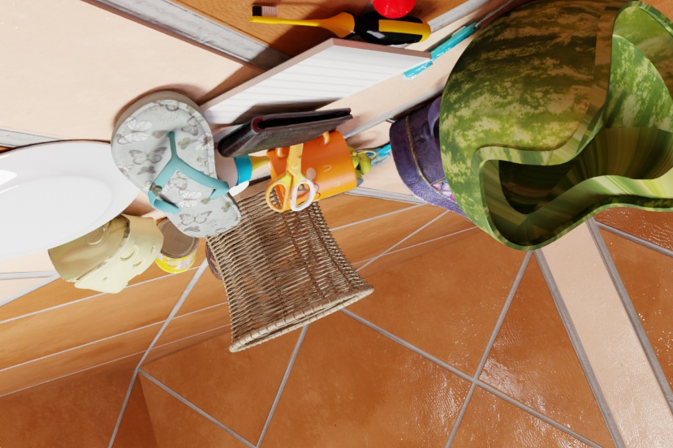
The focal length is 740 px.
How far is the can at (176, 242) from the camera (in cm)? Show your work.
Edge pixels: (168, 219), (168, 273)
Physical size ≈ 8.1 cm
Size in the image = 273 − 219 = 54 px
Depth = focal length × physical size ÷ size in the image = 740 × 8.1 ÷ 54 = 111.0 cm
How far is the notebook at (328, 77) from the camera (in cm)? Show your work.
Edge pixels: (208, 122), (398, 47)
Physical size ≈ 19.6 cm
Size in the image = √((398 − 208)² + (122 − 47)²) = 204 px
Depth = focal length × physical size ÷ size in the image = 740 × 19.6 ÷ 204 = 71.1 cm
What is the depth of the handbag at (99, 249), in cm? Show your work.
Edge pixels: (59, 276), (158, 227)
Physical size ≈ 14.5 cm
Size in the image = √((158 − 59)² + (276 − 227)²) = 110 px
Depth = focal length × physical size ÷ size in the image = 740 × 14.5 ÷ 110 = 97.5 cm
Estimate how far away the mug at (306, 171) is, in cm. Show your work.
Edge pixels: (265, 191), (355, 163)
Physical size ≈ 11.9 cm
Size in the image = √((355 − 265)² + (191 − 163)²) = 94 px
Depth = focal length × physical size ÷ size in the image = 740 × 11.9 ÷ 94 = 93.7 cm
